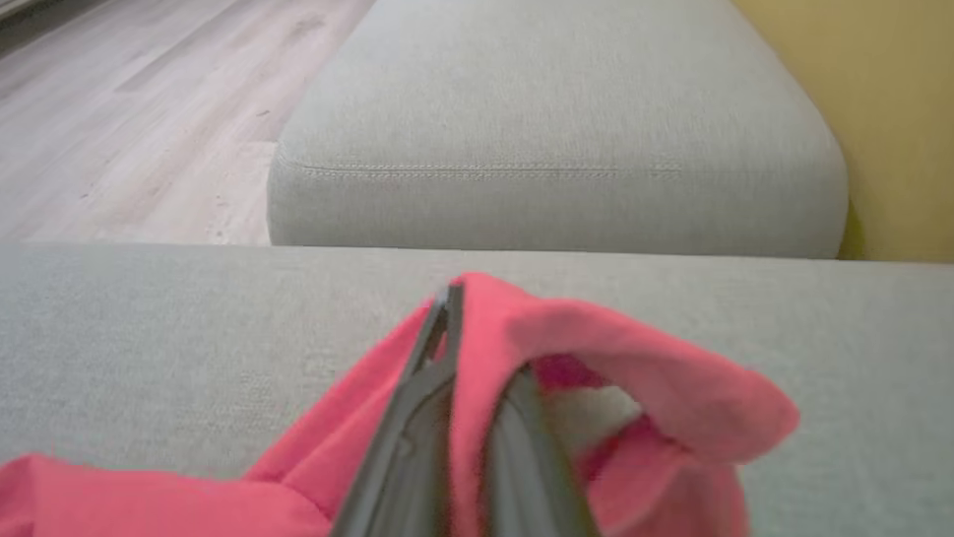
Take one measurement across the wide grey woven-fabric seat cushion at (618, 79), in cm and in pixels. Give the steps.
Real span ≈ 51.1 cm
Edges: (320, 73), (797, 84)
Apparent span = √((797 - 320)² + (84 - 73)²) = 477 px
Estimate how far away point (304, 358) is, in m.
0.241
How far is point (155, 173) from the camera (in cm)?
110.9
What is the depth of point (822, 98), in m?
0.516
